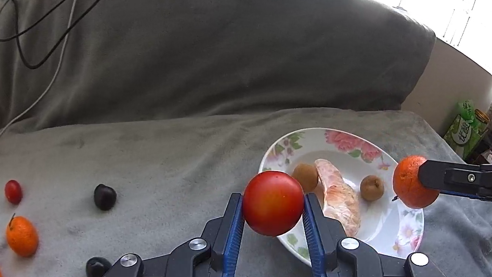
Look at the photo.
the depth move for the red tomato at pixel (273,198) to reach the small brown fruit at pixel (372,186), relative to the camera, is farther
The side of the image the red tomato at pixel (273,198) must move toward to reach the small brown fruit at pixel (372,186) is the right.
